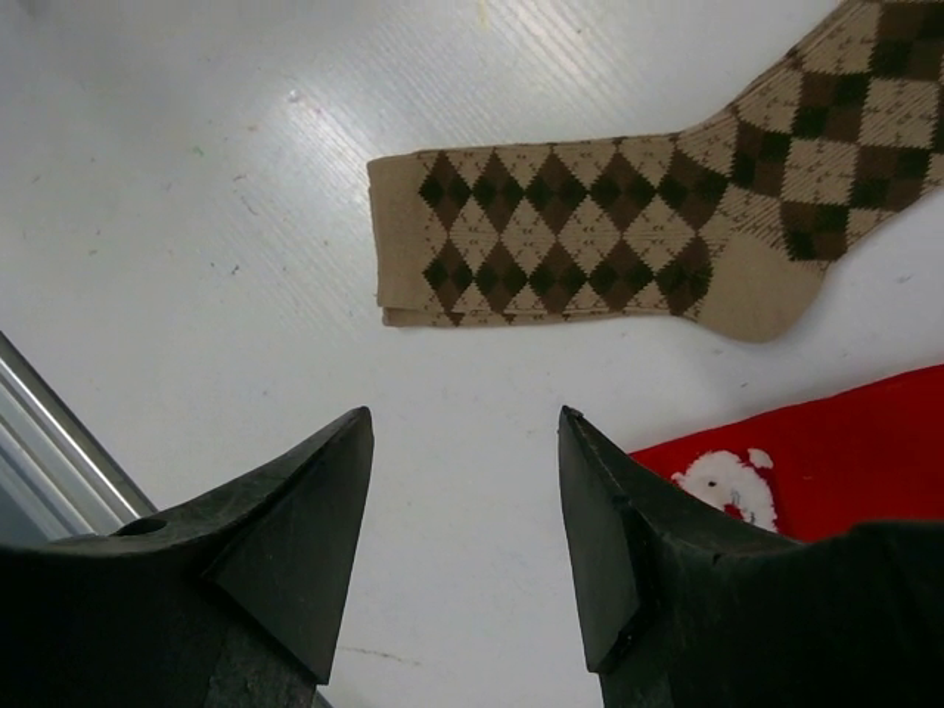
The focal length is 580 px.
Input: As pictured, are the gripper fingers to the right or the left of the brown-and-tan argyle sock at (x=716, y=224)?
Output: Left.
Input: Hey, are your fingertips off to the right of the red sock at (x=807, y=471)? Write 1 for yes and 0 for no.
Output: 0
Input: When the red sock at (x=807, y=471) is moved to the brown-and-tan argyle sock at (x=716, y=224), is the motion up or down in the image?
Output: Up.
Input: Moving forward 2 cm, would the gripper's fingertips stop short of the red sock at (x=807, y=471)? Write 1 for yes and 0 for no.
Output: 1
